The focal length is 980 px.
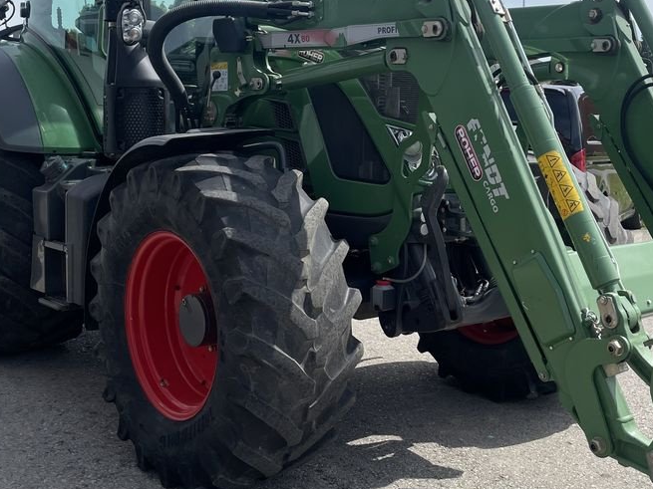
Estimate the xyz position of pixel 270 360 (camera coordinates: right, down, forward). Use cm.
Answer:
(-19, 40, 342)

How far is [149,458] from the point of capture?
4016 mm

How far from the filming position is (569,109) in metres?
5.78

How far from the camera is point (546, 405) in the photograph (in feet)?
16.3

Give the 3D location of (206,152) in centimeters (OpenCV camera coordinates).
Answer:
(-50, -38, 406)

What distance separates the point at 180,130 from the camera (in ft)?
15.9

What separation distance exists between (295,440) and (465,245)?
1.27 m

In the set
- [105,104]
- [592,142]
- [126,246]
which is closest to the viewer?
[126,246]

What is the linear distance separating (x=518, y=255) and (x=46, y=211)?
8.95 feet

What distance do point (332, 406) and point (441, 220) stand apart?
1016 millimetres

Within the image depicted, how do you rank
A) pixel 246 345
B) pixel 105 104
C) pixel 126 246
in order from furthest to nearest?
1. pixel 105 104
2. pixel 126 246
3. pixel 246 345

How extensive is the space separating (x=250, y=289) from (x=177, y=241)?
28.0 inches

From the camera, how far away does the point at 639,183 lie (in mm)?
4267

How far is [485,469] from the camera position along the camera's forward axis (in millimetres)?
4136

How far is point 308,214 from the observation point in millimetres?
3556

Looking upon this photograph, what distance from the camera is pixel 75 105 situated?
536 centimetres

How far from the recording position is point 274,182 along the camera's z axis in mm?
3700

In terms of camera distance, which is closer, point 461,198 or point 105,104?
point 461,198

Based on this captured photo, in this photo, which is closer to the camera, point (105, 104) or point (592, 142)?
point (105, 104)

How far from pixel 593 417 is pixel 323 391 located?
3.07ft

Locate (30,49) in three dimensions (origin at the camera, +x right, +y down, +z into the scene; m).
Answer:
(-1.75, -1.16, 5.76)

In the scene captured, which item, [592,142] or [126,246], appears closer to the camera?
[126,246]

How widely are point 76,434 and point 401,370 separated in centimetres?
188
